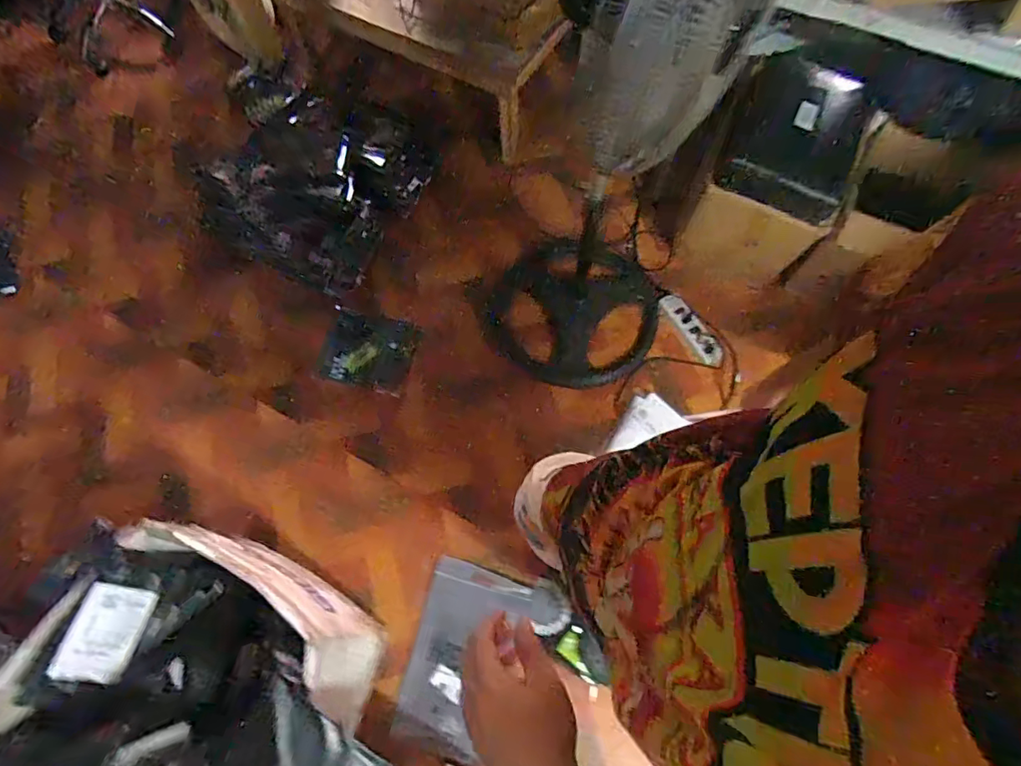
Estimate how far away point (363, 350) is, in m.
1.49
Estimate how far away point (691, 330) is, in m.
1.51
